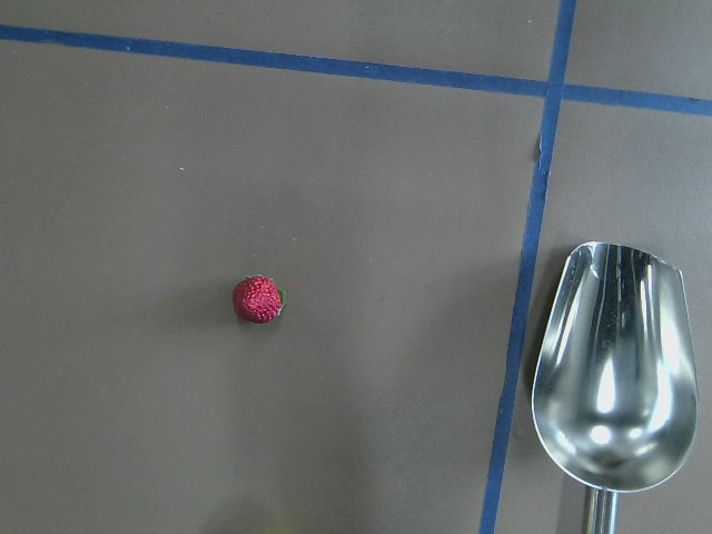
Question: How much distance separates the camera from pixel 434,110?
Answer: 33.5 centimeters

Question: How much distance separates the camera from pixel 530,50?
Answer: 32.9 centimeters

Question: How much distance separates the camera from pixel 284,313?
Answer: 35.0 centimeters

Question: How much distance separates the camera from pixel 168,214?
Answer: 35.1 centimeters

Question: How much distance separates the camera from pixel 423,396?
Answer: 34.7 centimeters

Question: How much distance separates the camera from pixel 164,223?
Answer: 35.2 centimeters

